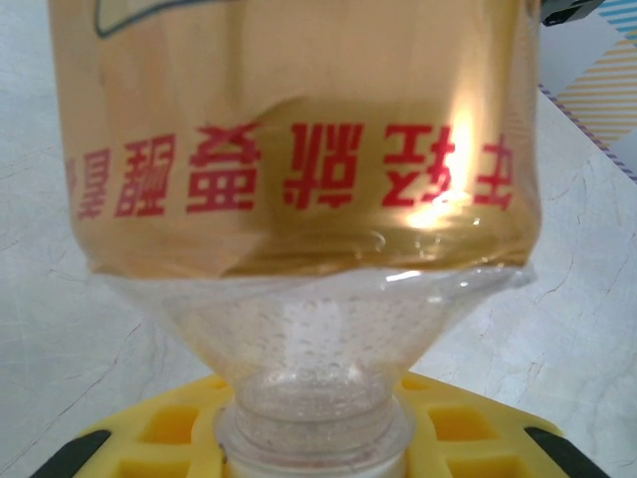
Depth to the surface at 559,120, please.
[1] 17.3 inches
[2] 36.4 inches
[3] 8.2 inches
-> 1
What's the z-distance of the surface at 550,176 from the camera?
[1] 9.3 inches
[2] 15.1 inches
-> 2
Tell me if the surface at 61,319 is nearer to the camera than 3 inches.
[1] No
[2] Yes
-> 1
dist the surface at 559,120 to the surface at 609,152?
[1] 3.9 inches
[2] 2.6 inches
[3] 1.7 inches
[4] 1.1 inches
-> 1
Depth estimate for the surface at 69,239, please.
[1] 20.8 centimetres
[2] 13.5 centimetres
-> 1
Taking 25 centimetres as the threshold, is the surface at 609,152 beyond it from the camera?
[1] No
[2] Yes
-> 2
